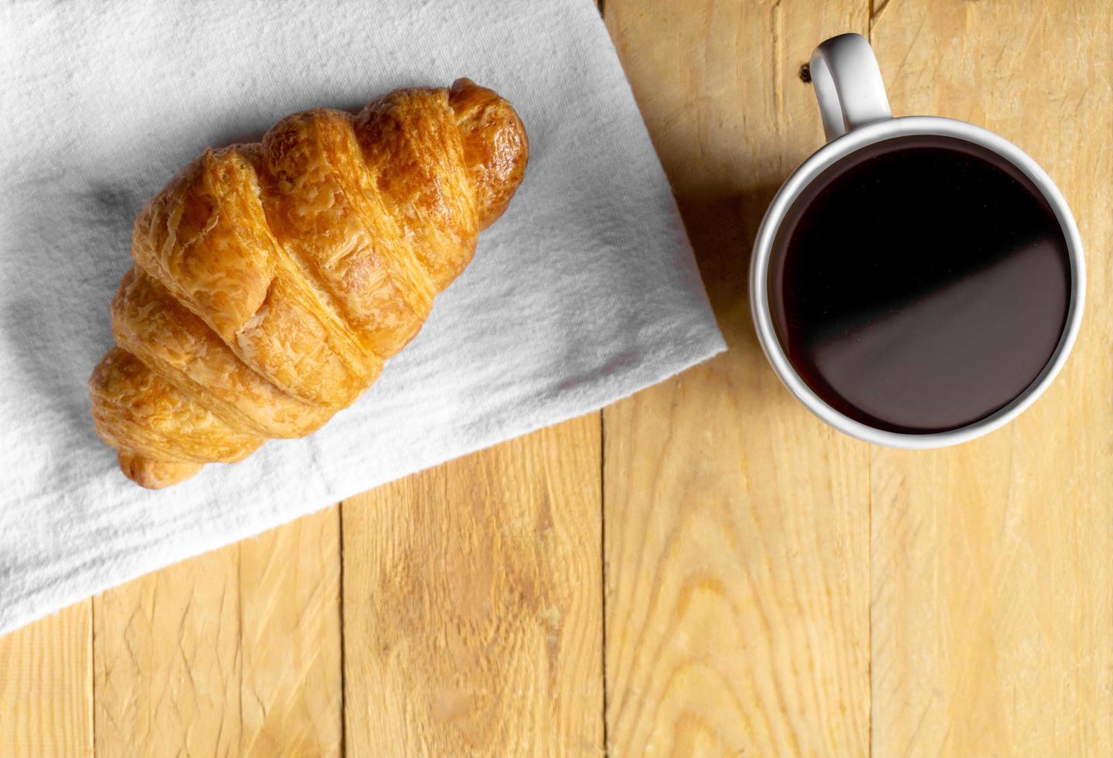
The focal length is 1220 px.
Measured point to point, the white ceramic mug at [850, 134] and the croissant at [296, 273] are 14.9 cm apart.
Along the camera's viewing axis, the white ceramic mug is 31.4 cm out.
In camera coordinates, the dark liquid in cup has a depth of 32.4 cm.
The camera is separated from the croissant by 31.9 cm.
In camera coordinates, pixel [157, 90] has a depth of 36.3 cm.
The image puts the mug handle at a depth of 31.5 cm.
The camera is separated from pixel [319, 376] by 32.3 cm.
